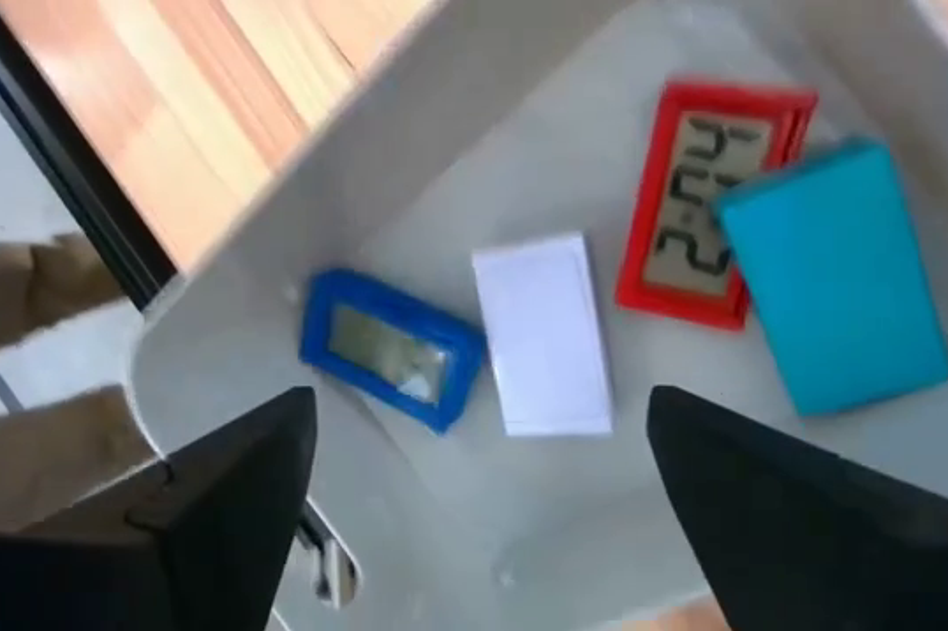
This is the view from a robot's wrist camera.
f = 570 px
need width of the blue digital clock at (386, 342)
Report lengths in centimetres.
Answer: Looks like 3.8 centimetres.
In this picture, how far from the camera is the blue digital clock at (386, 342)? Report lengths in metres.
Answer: Roughly 0.202 metres from the viewpoint.
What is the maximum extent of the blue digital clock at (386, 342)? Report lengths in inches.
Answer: 2.5 inches end to end.
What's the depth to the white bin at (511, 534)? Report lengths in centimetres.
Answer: Somewhere near 20.8 centimetres.
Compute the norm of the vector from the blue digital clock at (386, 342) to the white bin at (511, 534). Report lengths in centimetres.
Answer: I'd say 8.4 centimetres.
